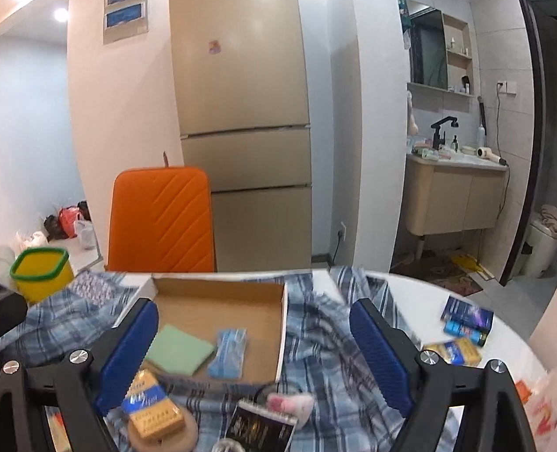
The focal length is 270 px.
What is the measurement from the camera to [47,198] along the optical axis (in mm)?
2292

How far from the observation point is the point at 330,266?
5.916 feet

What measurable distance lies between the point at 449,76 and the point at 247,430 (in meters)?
2.048

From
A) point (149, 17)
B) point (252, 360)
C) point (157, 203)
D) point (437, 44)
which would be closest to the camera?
point (252, 360)

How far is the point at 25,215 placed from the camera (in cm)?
195.5

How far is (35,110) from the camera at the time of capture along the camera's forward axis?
1884mm

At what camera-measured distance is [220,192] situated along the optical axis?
1088 millimetres

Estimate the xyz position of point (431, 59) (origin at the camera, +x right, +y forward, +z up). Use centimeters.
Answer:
(100.1, 127.5, 104.6)

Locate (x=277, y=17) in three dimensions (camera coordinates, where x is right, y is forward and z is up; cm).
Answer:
(1.7, 81.6, 80.4)

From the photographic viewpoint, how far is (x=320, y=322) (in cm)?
36.7

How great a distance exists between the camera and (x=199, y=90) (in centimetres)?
91.2

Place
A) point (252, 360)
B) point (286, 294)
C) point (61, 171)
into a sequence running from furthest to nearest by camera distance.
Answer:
point (61, 171) > point (286, 294) > point (252, 360)

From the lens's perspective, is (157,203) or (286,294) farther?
(157,203)

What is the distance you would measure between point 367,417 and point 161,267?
0.661m

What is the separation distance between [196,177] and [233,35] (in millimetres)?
633

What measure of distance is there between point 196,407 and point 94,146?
1742mm

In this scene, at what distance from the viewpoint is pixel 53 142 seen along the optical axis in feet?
7.395

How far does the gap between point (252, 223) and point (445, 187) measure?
1.008m

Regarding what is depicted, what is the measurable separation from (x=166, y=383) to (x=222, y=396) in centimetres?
7.6

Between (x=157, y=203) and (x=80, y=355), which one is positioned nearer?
(x=80, y=355)

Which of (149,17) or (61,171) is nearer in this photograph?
(149,17)

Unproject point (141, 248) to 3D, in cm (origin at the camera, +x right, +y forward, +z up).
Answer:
(-40.2, 72.0, -6.7)

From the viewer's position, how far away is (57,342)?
0.272m
